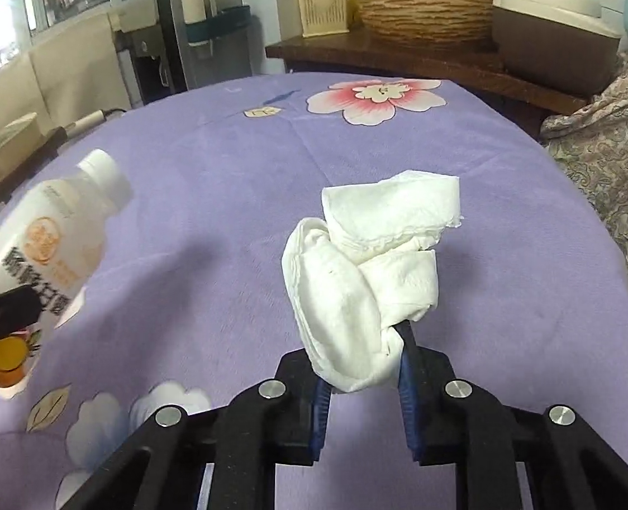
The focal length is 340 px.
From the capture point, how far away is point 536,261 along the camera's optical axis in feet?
0.609

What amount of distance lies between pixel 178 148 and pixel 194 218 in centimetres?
13.6

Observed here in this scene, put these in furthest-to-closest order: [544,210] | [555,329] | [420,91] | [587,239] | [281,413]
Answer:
1. [420,91]
2. [544,210]
3. [587,239]
4. [555,329]
5. [281,413]

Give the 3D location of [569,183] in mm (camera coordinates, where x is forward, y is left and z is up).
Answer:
(229, -215, 60)

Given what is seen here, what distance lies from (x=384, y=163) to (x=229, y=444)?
25.9 centimetres

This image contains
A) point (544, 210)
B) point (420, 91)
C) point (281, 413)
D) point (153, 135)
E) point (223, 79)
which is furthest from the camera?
point (223, 79)

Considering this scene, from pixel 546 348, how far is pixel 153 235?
294 mm

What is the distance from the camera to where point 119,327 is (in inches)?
8.32

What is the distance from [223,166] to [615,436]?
14.49 inches

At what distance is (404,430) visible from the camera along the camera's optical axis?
0.144 metres

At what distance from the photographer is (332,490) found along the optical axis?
5.11 inches

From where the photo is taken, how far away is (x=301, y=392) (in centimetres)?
8.3

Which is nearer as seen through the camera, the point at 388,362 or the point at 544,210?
the point at 388,362

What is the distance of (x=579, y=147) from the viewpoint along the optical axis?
17.56 inches

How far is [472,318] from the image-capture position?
17.3cm

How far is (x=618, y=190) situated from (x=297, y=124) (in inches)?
21.87

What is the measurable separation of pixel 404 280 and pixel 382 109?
0.943ft

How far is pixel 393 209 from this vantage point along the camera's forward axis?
4.66 inches

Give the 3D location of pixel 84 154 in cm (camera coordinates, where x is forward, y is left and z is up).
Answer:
(43.0, 36.2, 14.6)

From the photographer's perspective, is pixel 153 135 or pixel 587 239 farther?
pixel 153 135

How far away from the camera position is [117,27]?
821 millimetres

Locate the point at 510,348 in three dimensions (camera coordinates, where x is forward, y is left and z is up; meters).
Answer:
(0.155, -0.102, -0.051)

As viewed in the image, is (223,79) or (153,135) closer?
(153,135)
